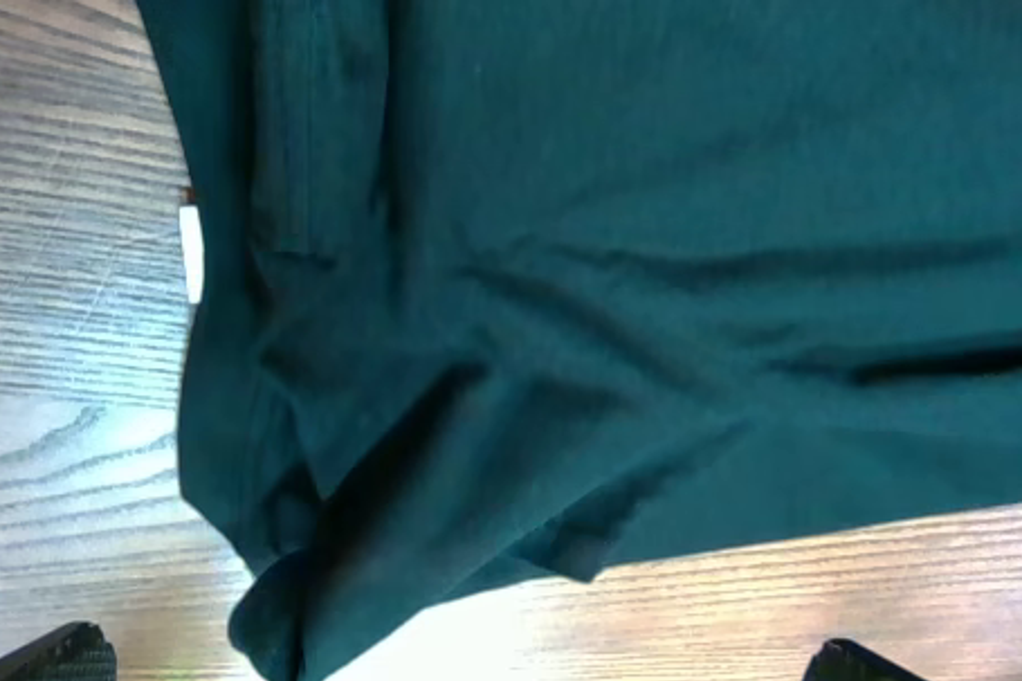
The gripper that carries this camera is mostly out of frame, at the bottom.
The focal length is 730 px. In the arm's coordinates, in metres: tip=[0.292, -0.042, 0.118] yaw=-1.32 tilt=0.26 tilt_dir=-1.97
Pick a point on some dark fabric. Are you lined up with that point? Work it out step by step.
Dark fabric: at (688, 277)
Spot straight below the gripper: (366, 266)
Gap right in the image ≈ 0.095 m
Gap up in the image ≈ -0.010 m
Image right, in the arm's axes = (cos(yaw), sin(yaw)) = (cos(-1.32), sin(-1.32)) = (0.248, -0.969)
Image up, in the arm's axes = (-sin(yaw), cos(yaw)) = (0.969, 0.248)
Move = gap right · image right + gap up · image up = 0.095 · (0.248, -0.969) + (-0.010) · (0.969, 0.248) = (0.014, -0.095) m
Target = tip + move = (0.292, -0.042) + (0.014, -0.095) = (0.306, -0.137) m
Distance to move = √(0.014² + (-0.095)²) = 0.096 m
Lined up (within 0.02 m)? 0.096 ≥ 0.02, so no
